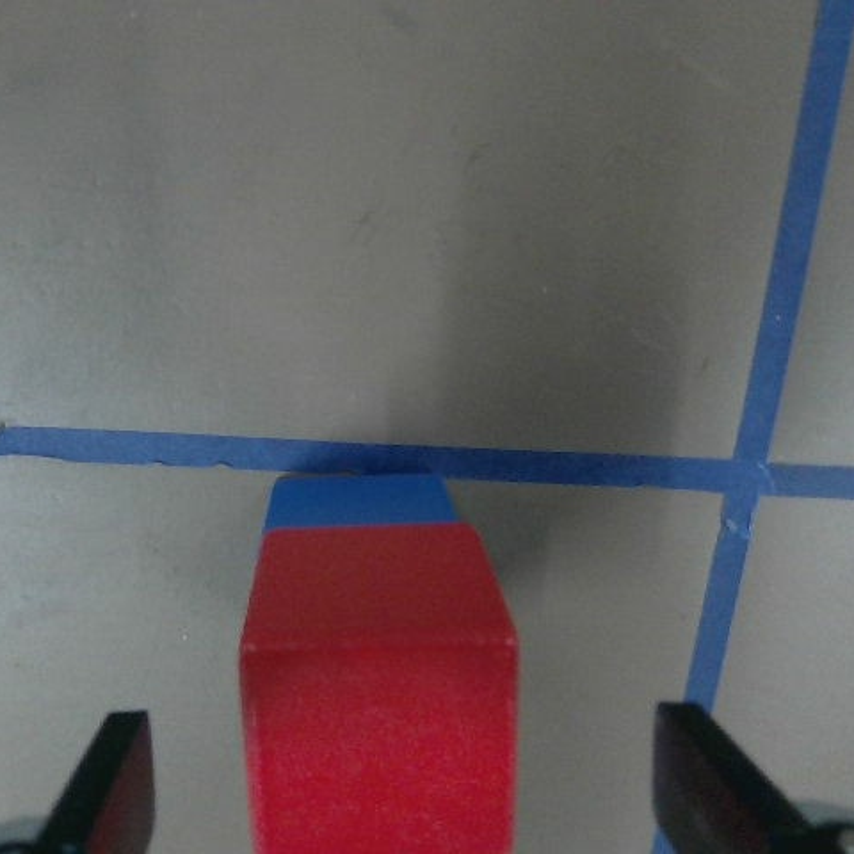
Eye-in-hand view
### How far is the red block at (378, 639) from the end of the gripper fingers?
I estimate 2.6 cm.

